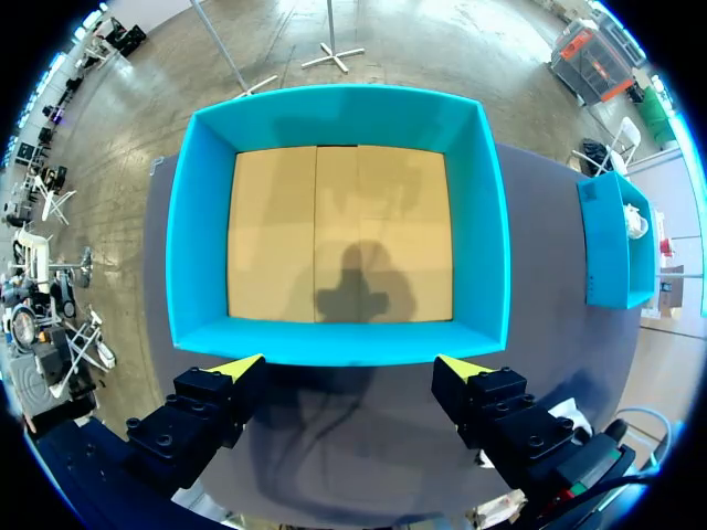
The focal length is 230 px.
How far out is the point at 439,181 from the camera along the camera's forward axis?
1.107ft

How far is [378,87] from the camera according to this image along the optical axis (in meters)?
0.20

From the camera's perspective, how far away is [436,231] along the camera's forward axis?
338 mm

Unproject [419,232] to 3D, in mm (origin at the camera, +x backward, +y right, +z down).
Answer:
(-338, 102, -57)

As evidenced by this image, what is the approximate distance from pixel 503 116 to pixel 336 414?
1891 millimetres

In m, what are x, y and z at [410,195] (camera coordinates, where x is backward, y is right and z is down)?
(-0.337, 0.090, -0.114)

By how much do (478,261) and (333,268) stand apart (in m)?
0.20

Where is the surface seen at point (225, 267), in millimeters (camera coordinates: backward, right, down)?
(-334, -200, -4)

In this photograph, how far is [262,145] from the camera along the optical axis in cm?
32.0

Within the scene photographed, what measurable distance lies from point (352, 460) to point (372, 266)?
1.234ft

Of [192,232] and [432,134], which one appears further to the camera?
[432,134]

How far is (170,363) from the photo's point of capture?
0.34 metres

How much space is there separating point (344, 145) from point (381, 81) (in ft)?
4.19

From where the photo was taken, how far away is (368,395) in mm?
343

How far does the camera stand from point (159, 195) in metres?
0.34

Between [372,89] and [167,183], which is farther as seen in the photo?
[167,183]

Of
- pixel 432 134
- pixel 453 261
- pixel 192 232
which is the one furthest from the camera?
pixel 453 261

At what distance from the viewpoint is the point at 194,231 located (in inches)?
9.80

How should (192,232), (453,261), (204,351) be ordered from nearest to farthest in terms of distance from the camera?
(204,351) → (192,232) → (453,261)

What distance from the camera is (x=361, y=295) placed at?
337mm

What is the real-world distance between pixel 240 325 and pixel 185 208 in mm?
174

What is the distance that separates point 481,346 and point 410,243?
7.21 inches

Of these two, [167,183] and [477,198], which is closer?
[477,198]
